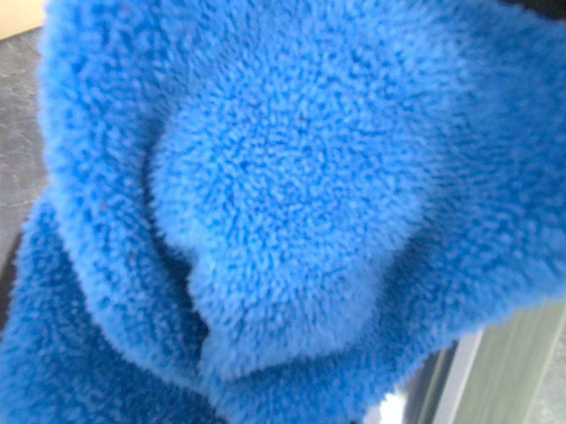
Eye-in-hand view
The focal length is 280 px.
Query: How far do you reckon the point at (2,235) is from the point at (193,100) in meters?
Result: 0.152 m
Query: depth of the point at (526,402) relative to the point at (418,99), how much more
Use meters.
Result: 0.037 m more distance.
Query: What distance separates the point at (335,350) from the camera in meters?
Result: Roughly 0.066 m.
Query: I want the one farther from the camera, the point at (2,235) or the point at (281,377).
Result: The point at (2,235) sits farther back.
